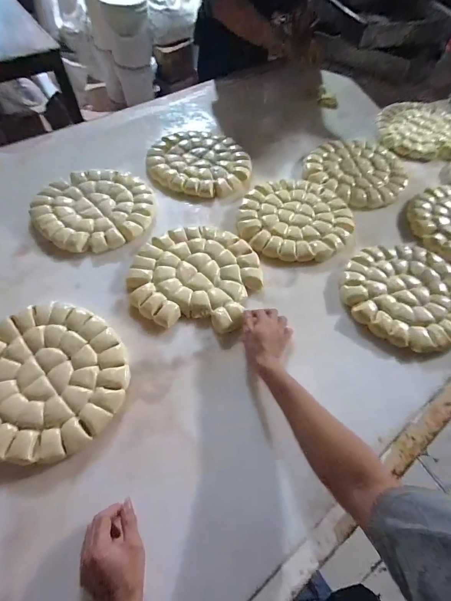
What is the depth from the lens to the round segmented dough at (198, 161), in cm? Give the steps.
Opposite edges: (145, 165), (251, 165)
True size across the view ≈ 30.2 cm
Size in pixels = 251 - 145 = 106 px
Focal length ≈ 290 px
Distance = focal length * true size / size in pixels = 290 * 30.2 / 106 = 82.6 cm
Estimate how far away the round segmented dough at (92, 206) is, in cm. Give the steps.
Opposite edges: (29, 211), (155, 211)
True size across the view ≈ 31.4 cm
Size in pixels = 155 - 29 = 126 px
Distance = focal length * true size / size in pixels = 290 * 31.4 / 126 = 72.3 cm
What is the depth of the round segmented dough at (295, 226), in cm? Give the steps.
Opposite edges: (236, 220), (354, 220)
True size across the view ≈ 30.0 cm
Size in pixels = 354 - 236 = 118 px
Distance = focal length * true size / size in pixels = 290 * 30.0 / 118 = 73.7 cm
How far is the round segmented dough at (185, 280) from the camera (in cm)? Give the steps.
Opposite edges: (125, 280), (262, 280)
True size across the view ≈ 29.9 cm
Size in pixels = 262 - 125 = 137 px
Distance = focal length * true size / size in pixels = 290 * 29.9 / 137 = 63.3 cm
